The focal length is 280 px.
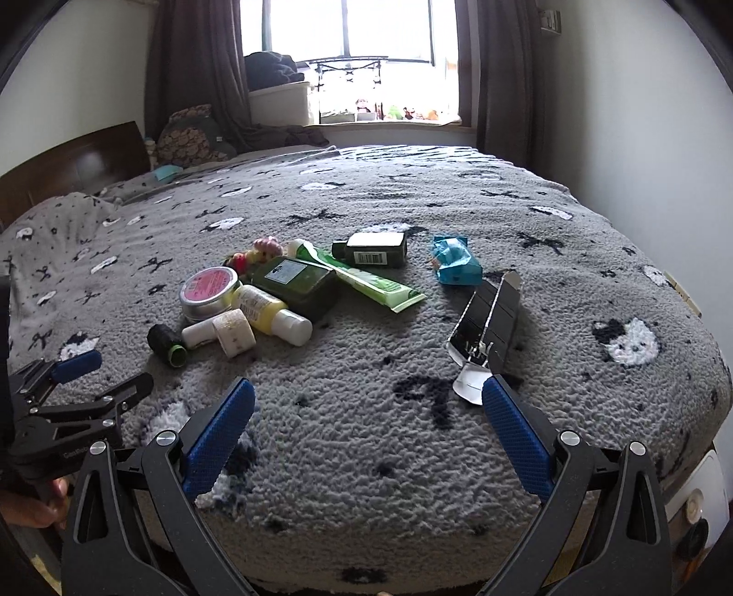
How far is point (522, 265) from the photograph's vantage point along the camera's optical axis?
0.287 metres

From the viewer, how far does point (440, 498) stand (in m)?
0.119

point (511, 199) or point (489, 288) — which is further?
point (511, 199)

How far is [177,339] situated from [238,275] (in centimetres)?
10.8

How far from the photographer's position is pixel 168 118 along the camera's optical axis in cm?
121.3

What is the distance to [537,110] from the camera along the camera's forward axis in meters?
1.174

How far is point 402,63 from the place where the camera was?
1.678 metres

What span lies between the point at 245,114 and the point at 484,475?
1.896 meters

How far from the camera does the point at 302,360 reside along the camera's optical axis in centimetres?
20.0

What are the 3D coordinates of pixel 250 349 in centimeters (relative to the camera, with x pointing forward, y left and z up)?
(21.2, 9.2, -3.8)

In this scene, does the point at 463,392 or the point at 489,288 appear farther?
the point at 489,288

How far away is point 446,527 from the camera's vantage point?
107 mm

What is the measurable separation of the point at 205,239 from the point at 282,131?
1.359m

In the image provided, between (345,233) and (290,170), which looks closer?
(345,233)

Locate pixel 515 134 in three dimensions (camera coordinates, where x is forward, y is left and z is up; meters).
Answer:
(1.267, -0.878, 0.976)

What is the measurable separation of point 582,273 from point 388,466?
1.032 ft

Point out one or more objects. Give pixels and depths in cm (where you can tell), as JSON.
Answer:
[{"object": "opened black carton", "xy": [488, 328], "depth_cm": 16.1}, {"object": "white wall", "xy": [642, 115]}, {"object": "yellow bottle", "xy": [270, 310], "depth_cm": 21.7}, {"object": "green tube", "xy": [371, 282], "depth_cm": 24.9}, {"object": "window", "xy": [353, 51]}, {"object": "blue wrapper", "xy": [454, 262], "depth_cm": 26.2}]

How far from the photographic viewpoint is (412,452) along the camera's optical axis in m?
0.140
